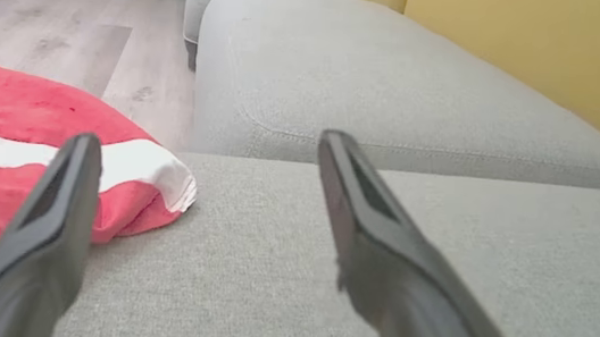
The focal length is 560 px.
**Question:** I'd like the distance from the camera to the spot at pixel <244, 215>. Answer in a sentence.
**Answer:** It's 39.0 cm away.

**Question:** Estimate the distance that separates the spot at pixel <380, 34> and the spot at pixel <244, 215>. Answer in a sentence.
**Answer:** I'd say 83.3 cm.

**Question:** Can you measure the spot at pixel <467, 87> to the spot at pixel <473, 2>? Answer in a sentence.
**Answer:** It's about 54.0 cm.

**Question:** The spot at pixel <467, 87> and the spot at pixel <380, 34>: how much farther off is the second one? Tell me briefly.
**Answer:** About 23.2 cm further away.

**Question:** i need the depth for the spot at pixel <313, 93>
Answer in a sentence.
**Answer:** It's 75.5 cm away.

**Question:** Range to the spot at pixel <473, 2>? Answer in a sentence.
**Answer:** It's about 135.4 cm away.

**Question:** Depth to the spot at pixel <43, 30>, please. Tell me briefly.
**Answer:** 200.8 cm.

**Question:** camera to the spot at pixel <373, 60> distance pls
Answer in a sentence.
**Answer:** It's roughly 91.8 cm from the lens.

